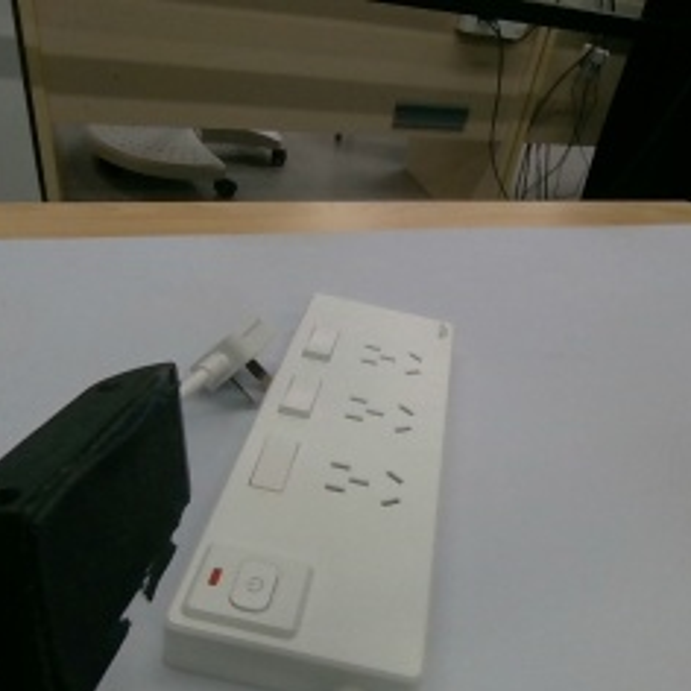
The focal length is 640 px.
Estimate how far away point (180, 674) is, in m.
0.213
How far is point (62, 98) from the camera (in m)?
1.301
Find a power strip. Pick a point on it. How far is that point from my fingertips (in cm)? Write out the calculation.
Where the fingertips would meet: at (447, 393), depth ≈ 11.4 cm
Power strip: at (300, 610), depth ≈ 21.2 cm
Forward = object depth - fingertip depth = 21.2 - 11.4 = 9.8 cm
Right of the fingertips ≈ -4.1 cm
Down from the fingertips ≈ 7.9 cm
Total distance = √(forward² + right² + down²) = √(9.8² + (-4.1)² + 7.9²) = 13.2 cm
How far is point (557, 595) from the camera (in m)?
0.267
